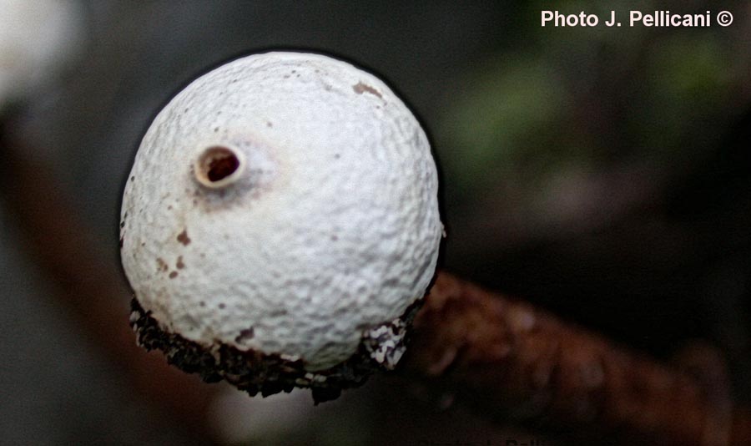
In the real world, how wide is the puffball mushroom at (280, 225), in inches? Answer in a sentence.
In reality, the puffball mushroom at (280, 225) is 0.4 in wide.
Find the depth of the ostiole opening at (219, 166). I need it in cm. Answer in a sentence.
In this image, the depth of the ostiole opening at (219, 166) is roughly 3.2 cm.
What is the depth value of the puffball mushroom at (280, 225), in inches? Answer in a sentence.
Seen from the camera, the puffball mushroom at (280, 225) lies at a depth of 1.2 in.
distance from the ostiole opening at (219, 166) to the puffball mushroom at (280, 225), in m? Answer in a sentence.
Going straight from the ostiole opening at (219, 166) to the puffball mushroom at (280, 225) covers 0.003 m.
